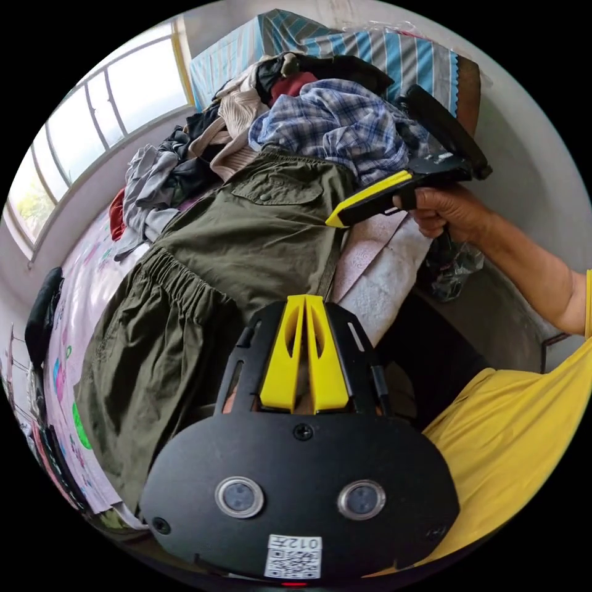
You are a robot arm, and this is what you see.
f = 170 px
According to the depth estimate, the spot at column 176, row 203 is 14.8 inches from the camera.
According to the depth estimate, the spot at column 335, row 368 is 2.9 inches from the camera.
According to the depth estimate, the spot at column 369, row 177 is 11.0 inches from the camera.
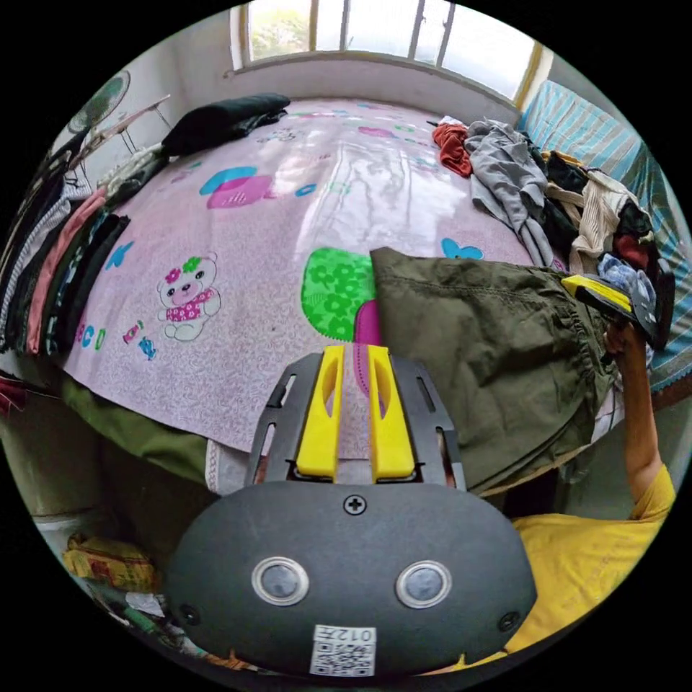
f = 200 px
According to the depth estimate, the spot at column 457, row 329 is 8.1 inches from the camera.
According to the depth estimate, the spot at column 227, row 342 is 8.3 inches from the camera.
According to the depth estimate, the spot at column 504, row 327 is 8.5 inches from the camera.
